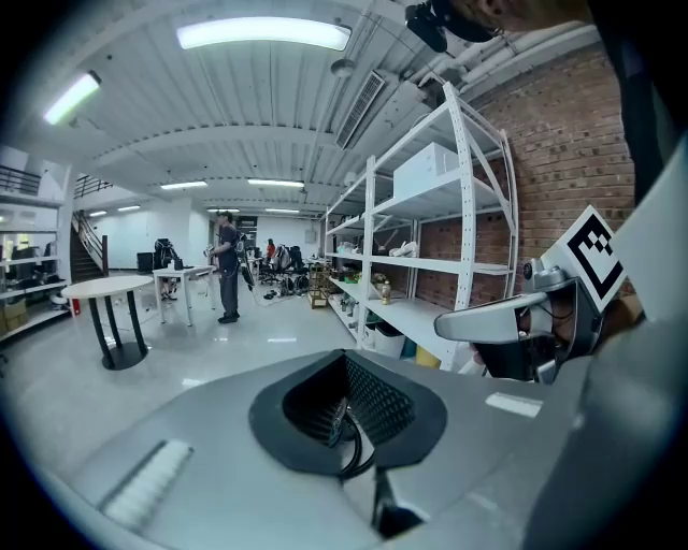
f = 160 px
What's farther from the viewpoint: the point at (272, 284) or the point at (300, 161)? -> point at (272, 284)
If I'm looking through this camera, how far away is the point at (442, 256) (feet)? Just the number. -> 4.6
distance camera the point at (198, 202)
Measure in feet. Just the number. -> 14.2
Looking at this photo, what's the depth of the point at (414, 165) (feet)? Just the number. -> 2.9
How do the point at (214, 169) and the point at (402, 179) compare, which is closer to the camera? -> point at (402, 179)
